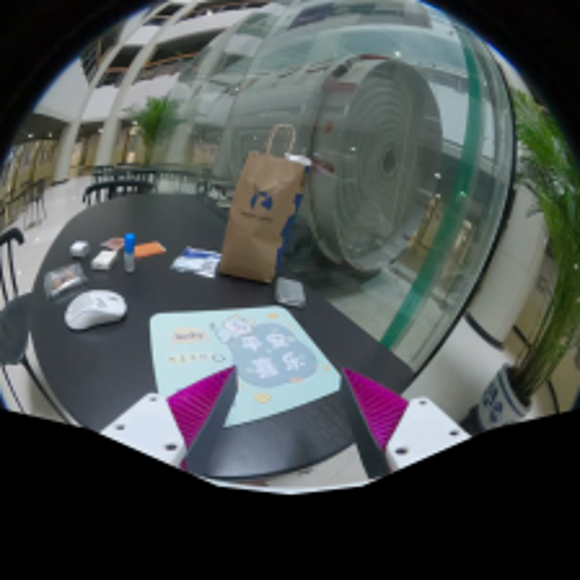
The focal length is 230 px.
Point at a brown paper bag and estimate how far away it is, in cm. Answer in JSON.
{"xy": [262, 216], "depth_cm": 45.3}
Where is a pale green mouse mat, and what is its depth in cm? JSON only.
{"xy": [242, 356], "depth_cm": 32.1}
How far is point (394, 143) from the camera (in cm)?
39.1
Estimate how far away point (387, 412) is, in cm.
9.5
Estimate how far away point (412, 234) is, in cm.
41.6
